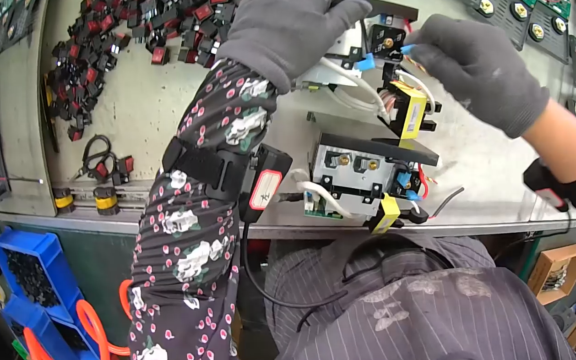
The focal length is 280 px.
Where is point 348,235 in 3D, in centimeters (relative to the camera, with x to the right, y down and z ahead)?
(9.5, 8.8, 43.4)

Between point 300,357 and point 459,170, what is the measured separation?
1.317 feet

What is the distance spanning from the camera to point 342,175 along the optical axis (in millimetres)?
297

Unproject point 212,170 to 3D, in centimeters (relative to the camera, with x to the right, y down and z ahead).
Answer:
(-5.5, -0.7, 19.8)

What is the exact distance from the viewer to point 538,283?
18.88 inches

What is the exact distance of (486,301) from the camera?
18.4 centimetres

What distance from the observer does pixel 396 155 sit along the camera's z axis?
272mm

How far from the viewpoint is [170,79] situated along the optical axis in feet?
1.50

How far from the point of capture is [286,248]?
508 millimetres

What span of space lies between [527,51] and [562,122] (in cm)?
34.7

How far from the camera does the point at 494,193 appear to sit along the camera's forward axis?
0.43 meters

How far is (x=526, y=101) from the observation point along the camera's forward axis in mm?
151

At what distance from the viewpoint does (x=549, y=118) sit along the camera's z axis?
146mm

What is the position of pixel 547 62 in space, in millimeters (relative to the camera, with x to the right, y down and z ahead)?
(487, -255, 340)

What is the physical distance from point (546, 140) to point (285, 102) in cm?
33.2
